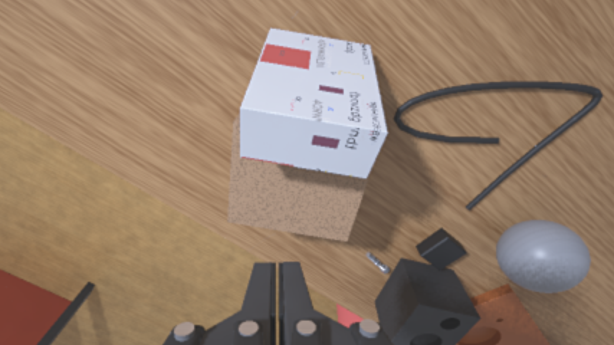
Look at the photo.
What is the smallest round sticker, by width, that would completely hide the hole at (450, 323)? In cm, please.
About 1.6 centimetres.

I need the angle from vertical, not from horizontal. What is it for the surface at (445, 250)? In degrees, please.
About 89 deg.

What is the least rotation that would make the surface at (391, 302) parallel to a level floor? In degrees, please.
About 90 deg.

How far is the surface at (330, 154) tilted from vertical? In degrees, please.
About 73 deg.

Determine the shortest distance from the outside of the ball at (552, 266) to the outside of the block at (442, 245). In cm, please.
About 2.1 centimetres.

